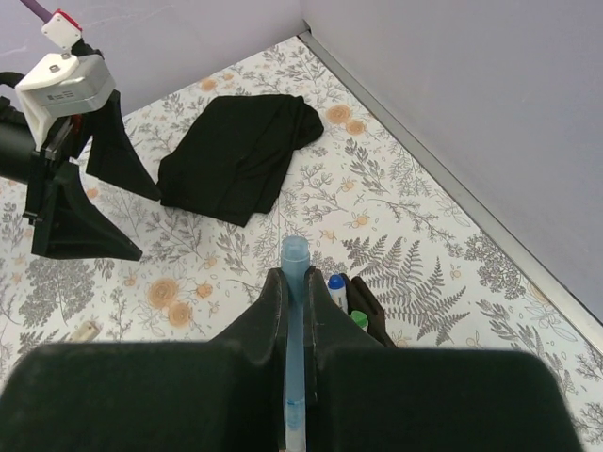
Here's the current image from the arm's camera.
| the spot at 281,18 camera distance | 0.702 metres. |
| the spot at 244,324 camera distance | 0.089 metres. |
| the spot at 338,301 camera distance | 0.251 metres. |
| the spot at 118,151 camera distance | 0.371 metres. |
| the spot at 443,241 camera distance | 0.423 metres. |
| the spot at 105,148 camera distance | 0.369 metres. |
